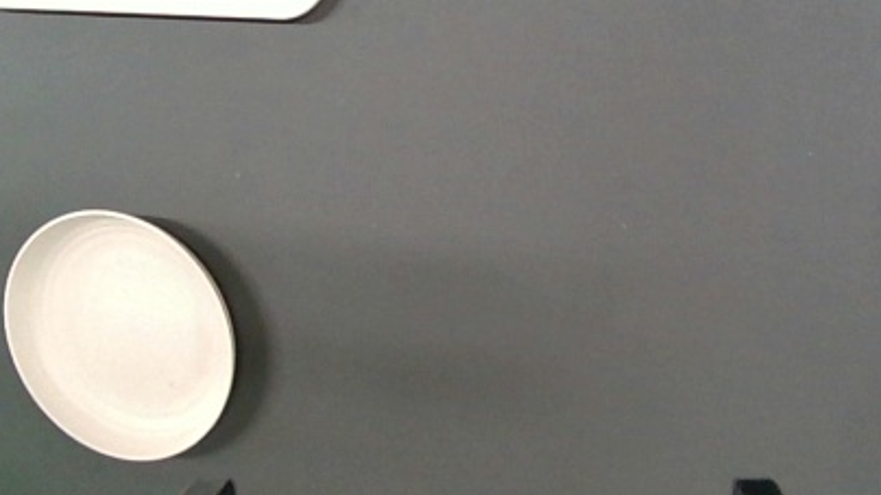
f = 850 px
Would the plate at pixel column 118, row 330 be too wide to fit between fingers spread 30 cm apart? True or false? False.
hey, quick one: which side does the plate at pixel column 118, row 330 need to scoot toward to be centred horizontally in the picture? Right.
